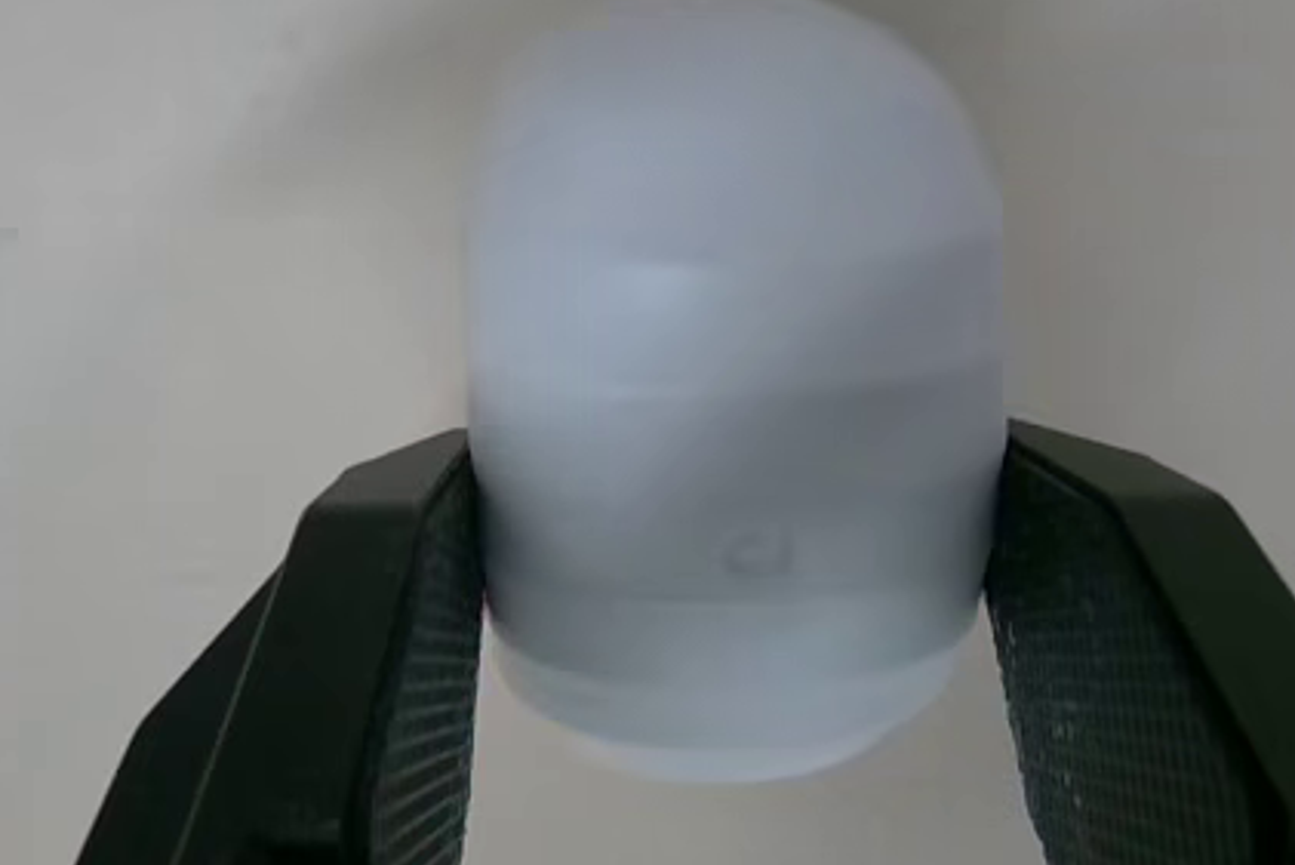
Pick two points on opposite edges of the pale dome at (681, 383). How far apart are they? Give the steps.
Real span ~ 3.8 cm
Edge pixels: (469, 383), (1001, 383)
Span in the image = 1001 - 469 = 532 px
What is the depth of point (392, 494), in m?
0.080
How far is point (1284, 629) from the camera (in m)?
0.065
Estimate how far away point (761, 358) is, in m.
0.077
